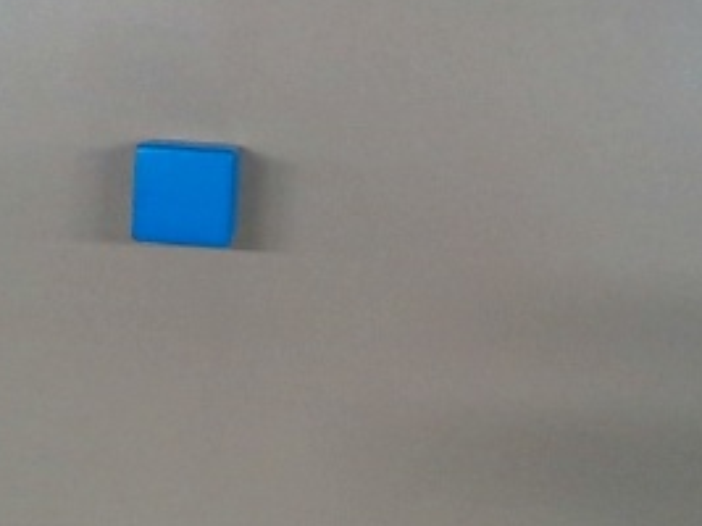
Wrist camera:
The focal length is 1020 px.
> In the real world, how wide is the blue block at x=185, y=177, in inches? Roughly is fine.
2
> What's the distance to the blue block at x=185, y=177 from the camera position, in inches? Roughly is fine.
20
